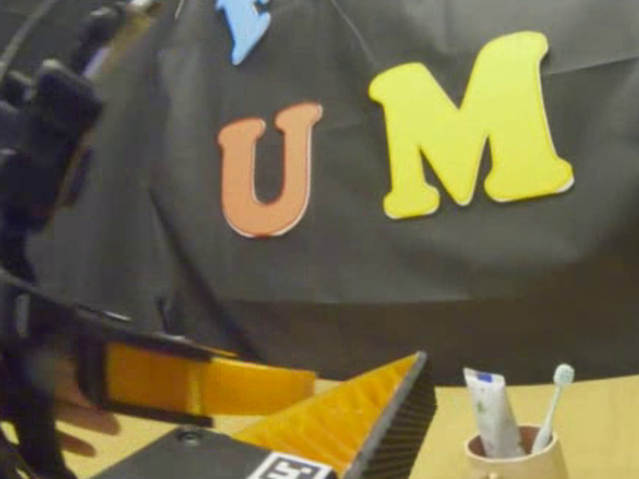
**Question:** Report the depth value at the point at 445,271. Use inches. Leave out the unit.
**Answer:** 30.0

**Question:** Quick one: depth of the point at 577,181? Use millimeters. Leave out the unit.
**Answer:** 612

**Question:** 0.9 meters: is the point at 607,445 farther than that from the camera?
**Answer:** no

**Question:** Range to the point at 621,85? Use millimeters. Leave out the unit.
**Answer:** 548

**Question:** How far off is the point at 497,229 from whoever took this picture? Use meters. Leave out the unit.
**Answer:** 0.707

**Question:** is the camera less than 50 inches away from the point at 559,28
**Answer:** yes

